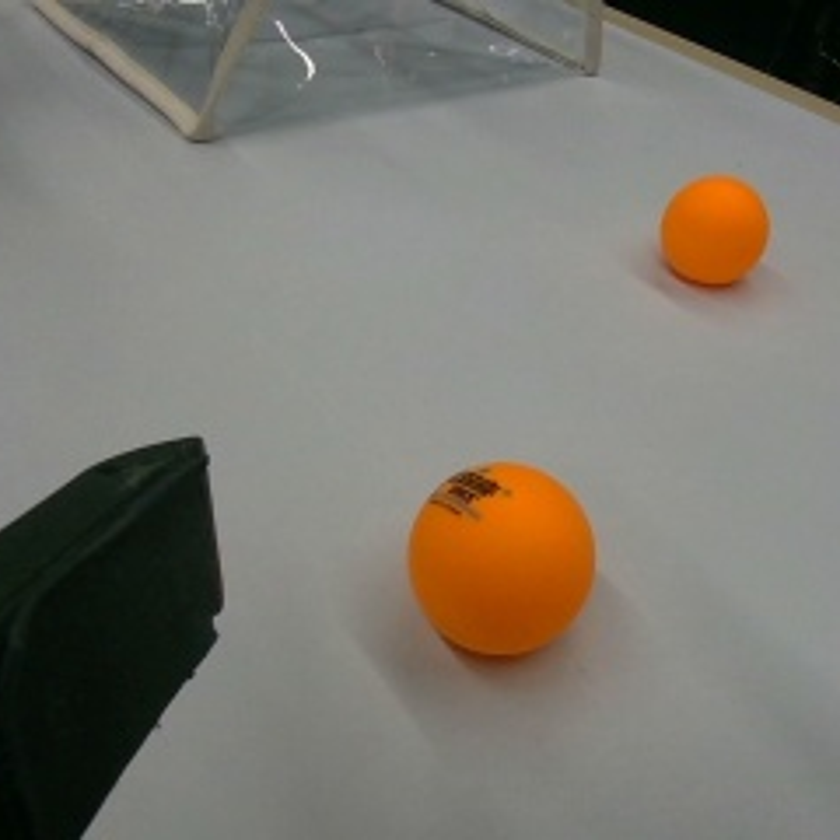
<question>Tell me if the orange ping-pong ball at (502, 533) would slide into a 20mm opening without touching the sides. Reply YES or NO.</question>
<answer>NO</answer>
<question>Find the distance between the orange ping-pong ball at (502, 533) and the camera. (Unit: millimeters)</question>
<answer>143mm</answer>
